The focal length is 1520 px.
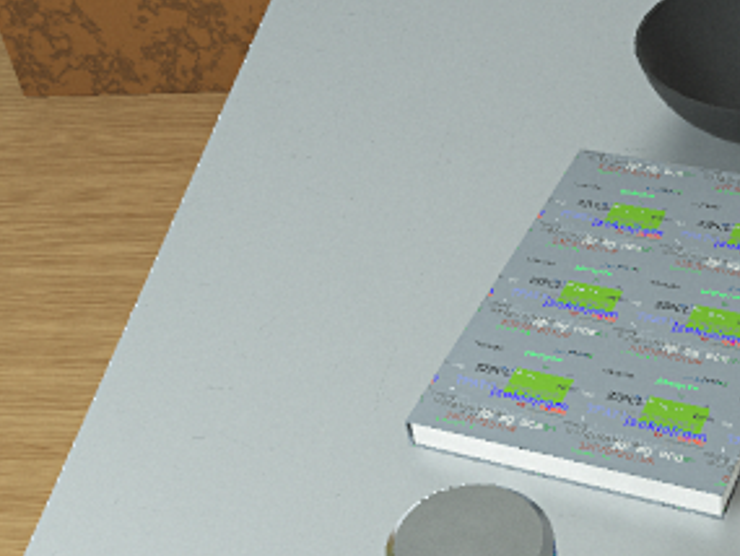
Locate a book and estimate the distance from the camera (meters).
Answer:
(637, 331), 0.808 meters

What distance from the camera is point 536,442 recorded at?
2.483ft

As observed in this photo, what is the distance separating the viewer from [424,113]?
1038mm

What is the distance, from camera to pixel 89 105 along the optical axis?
247.6cm

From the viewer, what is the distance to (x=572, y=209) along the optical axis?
90.0 centimetres

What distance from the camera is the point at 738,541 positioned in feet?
2.325

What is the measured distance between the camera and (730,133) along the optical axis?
2.983 ft

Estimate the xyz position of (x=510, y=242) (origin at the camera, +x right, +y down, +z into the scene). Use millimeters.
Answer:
(84, -21, 915)

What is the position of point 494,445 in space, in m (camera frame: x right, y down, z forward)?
(0.063, 0.085, 0.768)

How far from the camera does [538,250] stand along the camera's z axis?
875 mm

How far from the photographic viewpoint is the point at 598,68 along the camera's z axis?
3.435 ft
